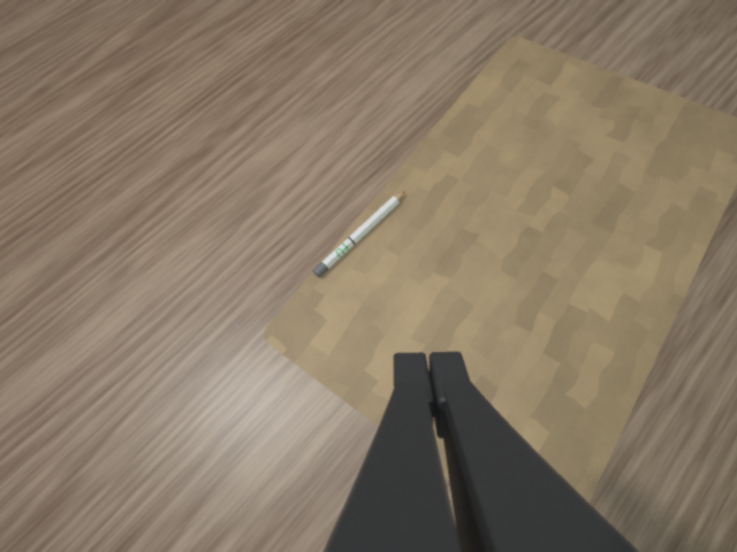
Operator: Break down the path from the hand to the point at (326, 165) into its three gripper-frame parts. Tell me briefly.
Robot: It's 6 centimetres left, 1 centimetre up and 31 centimetres forward.
Operator: Sideways distance, fingertips to the pencil? Tell me briefly.
Robot: 3 centimetres left, roughly.
Operator: How do I reposition the tool tip sideways and up or down so it's aimed at the point at (487, 373)? Tell me briefly.
Robot: You'd go 6 centimetres right and 12 centimetres down.
Operator: Is the gap between the fingertips and the point at (321, 196) smaller than 68 centimetres?
Robot: Yep
Operator: Along the direction of approach, how far does the pencil lie ahead of the tips? Tell me briefly.
Robot: 24 centimetres ahead.
